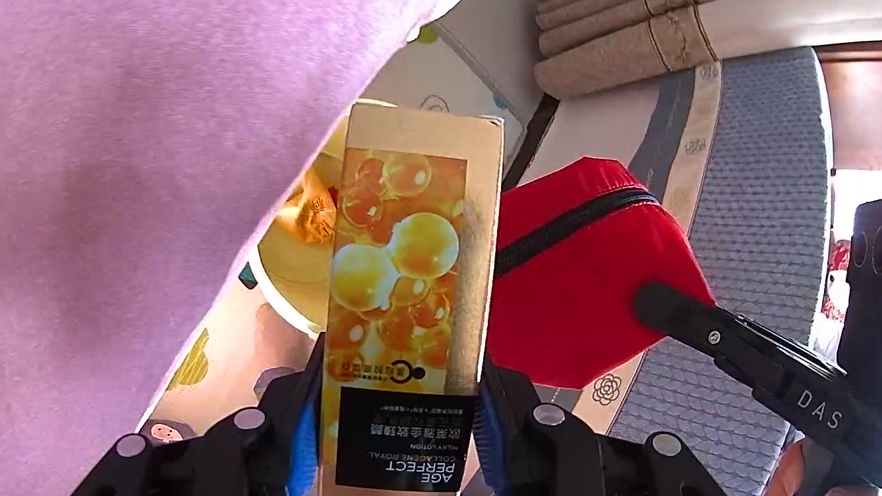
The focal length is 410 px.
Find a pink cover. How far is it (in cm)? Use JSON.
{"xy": [126, 10], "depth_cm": 13.8}
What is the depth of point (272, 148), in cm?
20.7
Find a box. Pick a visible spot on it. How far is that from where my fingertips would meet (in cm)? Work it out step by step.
Where the fingertips would meet: pixel (396, 347), depth ≈ 13.1 cm
Box: pixel (416, 225), depth ≈ 10.2 cm
Forward = object depth - fingertip depth = 10.2 - 13.1 = -2.9 cm
Right of the fingertips ≈ 0.5 cm
Down from the fingertips ≈ -3.9 cm
Total distance = √(forward² + right² + down²) = √((-2.9)² + 0.5² + (-3.9)²) = 4.9 cm
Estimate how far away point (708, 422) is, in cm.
28.6
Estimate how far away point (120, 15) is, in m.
0.137
